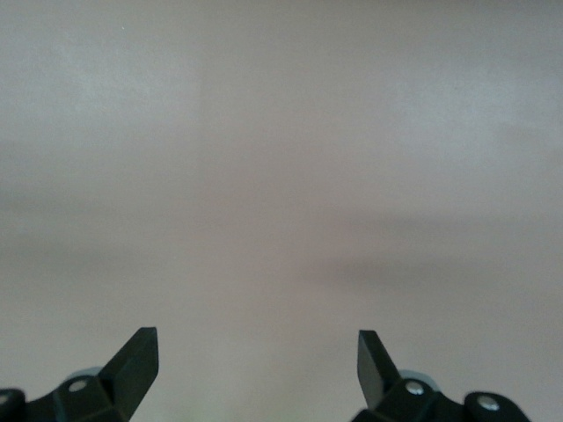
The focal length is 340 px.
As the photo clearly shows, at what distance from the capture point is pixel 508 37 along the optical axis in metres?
0.505

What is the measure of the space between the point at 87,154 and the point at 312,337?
0.469 meters

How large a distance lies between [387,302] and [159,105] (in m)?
0.488

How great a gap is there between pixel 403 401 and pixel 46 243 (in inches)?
23.66

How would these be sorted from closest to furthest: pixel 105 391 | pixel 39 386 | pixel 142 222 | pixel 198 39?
pixel 105 391
pixel 198 39
pixel 142 222
pixel 39 386

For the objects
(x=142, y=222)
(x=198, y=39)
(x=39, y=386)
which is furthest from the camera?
(x=39, y=386)

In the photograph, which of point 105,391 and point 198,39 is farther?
point 198,39

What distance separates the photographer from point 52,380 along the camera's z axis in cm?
58.2

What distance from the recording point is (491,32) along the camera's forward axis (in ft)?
1.647

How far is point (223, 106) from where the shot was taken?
507 mm

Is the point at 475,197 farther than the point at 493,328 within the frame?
No

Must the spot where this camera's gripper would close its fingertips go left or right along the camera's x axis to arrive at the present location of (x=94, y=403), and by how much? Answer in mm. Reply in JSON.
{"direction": "left", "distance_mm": 45}

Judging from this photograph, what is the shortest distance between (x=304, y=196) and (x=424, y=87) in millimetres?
246

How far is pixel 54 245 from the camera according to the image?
537mm

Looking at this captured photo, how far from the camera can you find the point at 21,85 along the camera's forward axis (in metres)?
0.485

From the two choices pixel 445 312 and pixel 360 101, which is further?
pixel 445 312

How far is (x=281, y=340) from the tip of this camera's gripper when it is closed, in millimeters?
457

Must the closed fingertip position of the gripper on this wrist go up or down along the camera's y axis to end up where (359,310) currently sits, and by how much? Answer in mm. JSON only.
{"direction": "down", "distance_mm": 110}

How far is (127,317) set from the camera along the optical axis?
567mm

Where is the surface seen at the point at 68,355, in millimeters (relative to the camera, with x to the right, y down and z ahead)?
(-368, 245, 576)

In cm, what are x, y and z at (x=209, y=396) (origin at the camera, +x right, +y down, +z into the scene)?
(-13.2, 33.0, 60.4)

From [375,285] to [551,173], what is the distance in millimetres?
341

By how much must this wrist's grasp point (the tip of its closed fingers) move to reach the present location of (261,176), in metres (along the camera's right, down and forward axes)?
(-0.024, -0.116, 0.369)

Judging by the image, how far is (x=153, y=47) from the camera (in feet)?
1.584

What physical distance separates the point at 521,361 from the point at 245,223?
0.566 metres

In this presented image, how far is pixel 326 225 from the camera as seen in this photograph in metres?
0.553

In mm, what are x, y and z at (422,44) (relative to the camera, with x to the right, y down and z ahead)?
(206, -250, 501)
